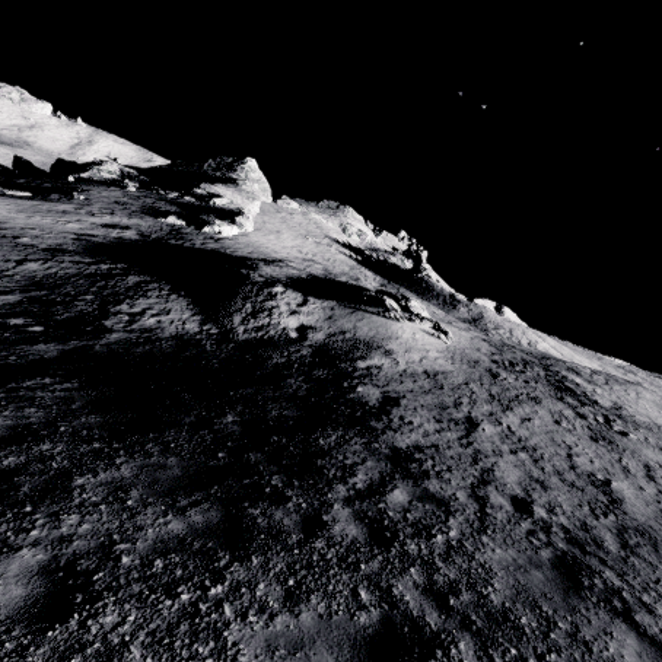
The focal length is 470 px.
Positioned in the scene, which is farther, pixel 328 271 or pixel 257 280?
pixel 328 271

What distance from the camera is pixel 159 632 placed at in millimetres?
4305

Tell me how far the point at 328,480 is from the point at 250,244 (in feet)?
134

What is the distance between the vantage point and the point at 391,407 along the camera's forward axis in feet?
48.3

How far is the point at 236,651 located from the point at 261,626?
1.34 feet

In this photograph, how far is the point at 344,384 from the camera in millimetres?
16271

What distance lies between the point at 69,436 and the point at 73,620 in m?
4.59

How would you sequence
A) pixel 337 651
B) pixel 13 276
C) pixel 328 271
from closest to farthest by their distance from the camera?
pixel 337 651
pixel 13 276
pixel 328 271

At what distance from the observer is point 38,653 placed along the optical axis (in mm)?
3832

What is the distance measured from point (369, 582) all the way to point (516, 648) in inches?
71.3

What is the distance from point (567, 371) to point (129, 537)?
33947 mm

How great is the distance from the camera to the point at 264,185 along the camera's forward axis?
75690mm

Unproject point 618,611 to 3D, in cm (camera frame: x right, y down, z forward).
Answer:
(416, 404, 633)

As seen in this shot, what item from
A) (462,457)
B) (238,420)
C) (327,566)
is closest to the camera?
(327,566)

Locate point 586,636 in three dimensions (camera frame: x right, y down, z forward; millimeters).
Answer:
(3235, 3847, 5563)

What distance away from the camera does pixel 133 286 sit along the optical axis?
22.5 metres

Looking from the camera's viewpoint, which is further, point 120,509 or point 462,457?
point 462,457

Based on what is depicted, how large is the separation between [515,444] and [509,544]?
7.02 meters

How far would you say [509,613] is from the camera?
5709 millimetres

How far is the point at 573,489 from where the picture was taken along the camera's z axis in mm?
11418

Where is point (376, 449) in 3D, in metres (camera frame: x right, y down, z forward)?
(1.11, 2.77, 10.74)

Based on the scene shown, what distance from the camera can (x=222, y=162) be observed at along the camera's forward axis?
76.3 m

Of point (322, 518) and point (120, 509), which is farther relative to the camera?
point (322, 518)
